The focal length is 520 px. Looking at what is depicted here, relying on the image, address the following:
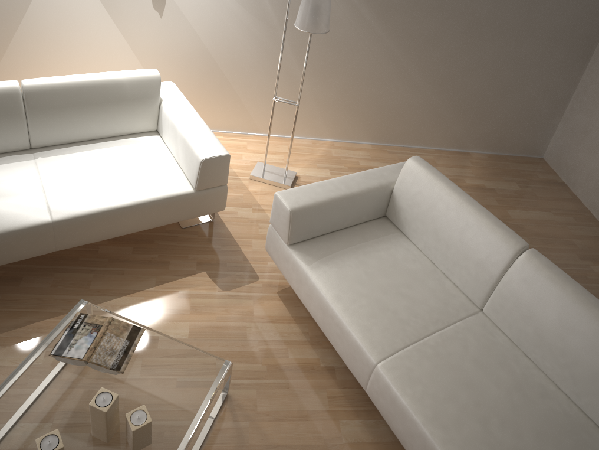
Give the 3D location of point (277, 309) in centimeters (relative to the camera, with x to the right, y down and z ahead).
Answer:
(-11, 42, 273)

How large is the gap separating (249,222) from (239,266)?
1.21 feet

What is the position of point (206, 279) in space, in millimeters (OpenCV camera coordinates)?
(-489, 281, 2798)

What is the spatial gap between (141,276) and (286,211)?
0.87m

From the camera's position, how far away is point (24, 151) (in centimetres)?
272

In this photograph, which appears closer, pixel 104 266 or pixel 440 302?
pixel 440 302

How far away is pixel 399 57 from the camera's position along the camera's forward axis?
144 inches

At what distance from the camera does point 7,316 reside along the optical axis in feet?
8.02

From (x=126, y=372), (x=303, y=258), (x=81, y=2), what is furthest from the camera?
(x=81, y=2)

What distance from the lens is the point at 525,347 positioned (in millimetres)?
2234

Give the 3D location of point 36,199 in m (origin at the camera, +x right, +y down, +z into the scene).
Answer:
(-1.25, -0.12, 2.46)

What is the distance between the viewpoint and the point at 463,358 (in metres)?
2.18

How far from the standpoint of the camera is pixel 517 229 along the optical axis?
357cm

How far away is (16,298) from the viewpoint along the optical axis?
8.28ft

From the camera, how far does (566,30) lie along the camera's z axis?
143 inches

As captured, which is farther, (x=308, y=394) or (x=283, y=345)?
(x=283, y=345)

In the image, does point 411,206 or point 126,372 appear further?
point 411,206

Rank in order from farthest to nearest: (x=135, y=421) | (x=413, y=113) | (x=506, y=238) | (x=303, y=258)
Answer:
(x=413, y=113) > (x=303, y=258) > (x=506, y=238) > (x=135, y=421)

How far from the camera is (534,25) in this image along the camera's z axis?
358 centimetres

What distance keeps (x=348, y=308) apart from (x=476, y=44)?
2.40 m

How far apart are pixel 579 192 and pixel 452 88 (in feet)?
4.15

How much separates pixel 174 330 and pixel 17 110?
138 centimetres

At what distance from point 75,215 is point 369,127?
2.36 m
